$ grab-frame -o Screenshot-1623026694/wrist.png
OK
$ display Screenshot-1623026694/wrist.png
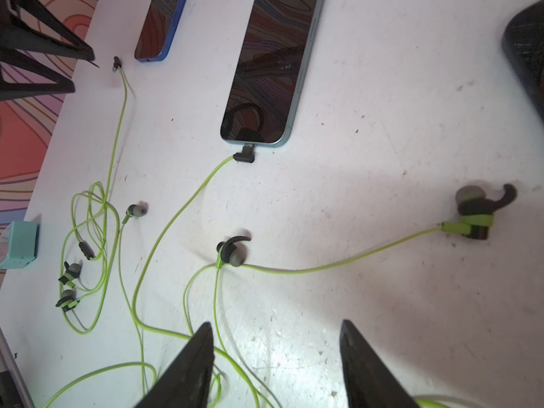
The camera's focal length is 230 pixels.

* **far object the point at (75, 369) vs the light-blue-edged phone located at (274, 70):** The point at (75, 369).
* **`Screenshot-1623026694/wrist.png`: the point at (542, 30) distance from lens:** 0.113 m.
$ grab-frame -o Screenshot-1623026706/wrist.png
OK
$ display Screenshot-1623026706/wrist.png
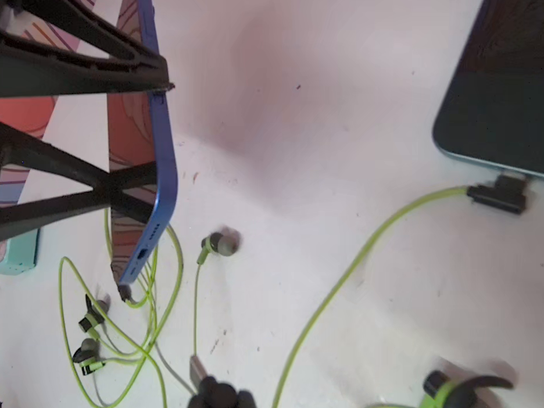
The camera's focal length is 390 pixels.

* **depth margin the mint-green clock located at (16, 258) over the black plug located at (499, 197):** 0.216 m.
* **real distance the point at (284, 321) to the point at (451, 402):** 0.086 m.
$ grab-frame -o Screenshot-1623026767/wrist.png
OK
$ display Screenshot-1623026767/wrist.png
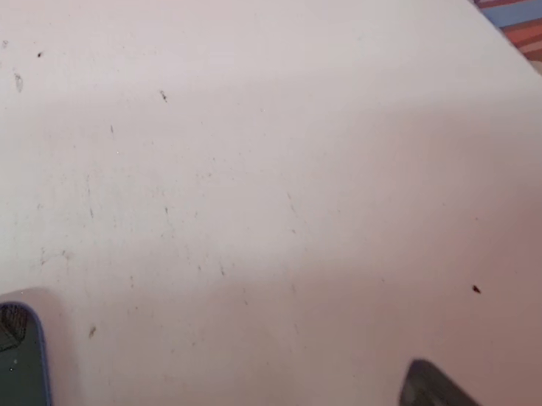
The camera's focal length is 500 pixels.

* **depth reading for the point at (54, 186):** 0.200 m.
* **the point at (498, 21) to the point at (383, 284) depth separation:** 0.169 m.
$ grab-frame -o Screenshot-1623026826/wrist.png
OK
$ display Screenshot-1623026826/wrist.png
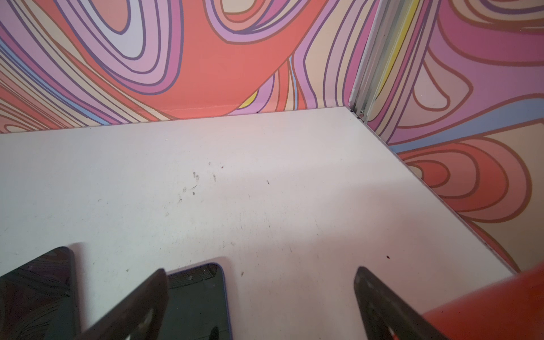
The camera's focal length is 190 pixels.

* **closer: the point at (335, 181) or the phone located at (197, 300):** The phone located at (197, 300).
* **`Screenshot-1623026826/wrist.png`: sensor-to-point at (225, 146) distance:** 0.319 m.
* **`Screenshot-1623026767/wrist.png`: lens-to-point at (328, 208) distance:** 0.224 m.
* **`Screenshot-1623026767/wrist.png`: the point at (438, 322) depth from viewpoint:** 0.207 m.
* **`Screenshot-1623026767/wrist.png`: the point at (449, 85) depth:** 0.286 m.
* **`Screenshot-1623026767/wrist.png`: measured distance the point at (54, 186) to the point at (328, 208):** 0.117 m.
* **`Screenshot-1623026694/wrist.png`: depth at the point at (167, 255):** 0.230 m.
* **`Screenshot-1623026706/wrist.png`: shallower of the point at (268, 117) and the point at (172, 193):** The point at (172, 193).
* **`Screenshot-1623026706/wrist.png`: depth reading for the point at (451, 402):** 0.157 m.
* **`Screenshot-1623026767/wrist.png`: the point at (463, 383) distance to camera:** 0.196 m.
